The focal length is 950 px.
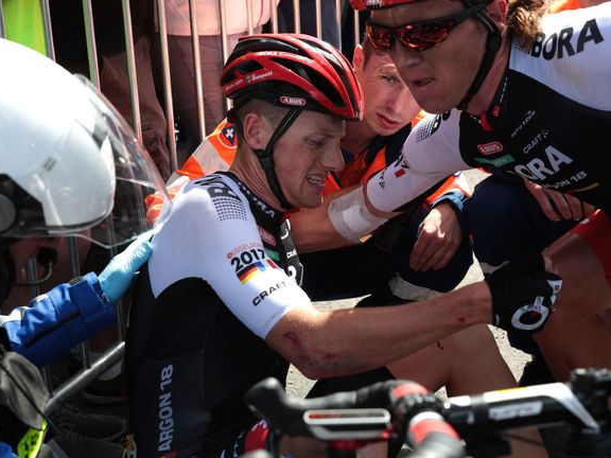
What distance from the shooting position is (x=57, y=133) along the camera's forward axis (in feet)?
6.73

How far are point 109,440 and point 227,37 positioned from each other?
1.95 meters

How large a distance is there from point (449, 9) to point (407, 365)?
1106 mm

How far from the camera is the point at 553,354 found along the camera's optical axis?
3.33m

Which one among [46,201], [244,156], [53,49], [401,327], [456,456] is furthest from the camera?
[53,49]

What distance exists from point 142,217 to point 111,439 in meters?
1.60

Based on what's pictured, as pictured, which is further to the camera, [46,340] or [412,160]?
[412,160]

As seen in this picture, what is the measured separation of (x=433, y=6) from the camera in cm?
285

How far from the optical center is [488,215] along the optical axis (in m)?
3.73

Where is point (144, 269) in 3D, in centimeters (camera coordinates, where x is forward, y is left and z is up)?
(283, 47, -12)

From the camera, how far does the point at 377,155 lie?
157 inches

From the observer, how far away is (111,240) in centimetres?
226

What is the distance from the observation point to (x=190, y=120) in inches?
180

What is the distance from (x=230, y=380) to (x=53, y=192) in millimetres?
909

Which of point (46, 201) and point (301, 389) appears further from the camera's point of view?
point (301, 389)

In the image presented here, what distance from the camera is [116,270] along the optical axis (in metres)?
2.98

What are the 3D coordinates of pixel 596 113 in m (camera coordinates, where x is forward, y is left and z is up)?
(2.80, -0.86, 0.34)

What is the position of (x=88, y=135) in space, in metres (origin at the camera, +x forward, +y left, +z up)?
(2.12, 0.48, 0.21)

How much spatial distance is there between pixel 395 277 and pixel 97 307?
1552mm

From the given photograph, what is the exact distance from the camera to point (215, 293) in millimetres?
2685

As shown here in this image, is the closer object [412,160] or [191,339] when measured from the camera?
[191,339]

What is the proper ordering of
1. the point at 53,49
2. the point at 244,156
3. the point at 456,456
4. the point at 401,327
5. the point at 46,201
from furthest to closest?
the point at 53,49 > the point at 244,156 > the point at 401,327 > the point at 46,201 > the point at 456,456

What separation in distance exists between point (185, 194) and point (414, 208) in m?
1.31
